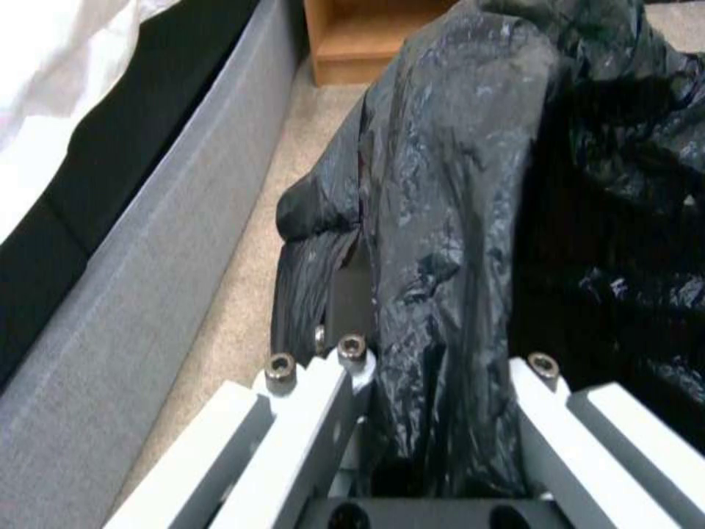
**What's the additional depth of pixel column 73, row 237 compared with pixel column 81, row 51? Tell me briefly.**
About 8.0cm.

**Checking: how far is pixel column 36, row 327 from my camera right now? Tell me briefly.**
Pixel column 36, row 327 sits about 37.0cm away.

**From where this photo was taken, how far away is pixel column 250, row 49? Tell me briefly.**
About 73.8cm from the camera.

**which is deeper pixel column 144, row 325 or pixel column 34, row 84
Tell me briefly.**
Pixel column 144, row 325, I'd say.

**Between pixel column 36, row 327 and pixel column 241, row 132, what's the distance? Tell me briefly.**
~41.6cm

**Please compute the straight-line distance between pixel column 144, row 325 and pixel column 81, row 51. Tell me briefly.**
About 26.0cm apart.

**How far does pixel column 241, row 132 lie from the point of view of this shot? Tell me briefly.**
69.1cm from the camera.

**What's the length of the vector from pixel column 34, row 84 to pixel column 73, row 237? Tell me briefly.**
About 16.5cm apart.

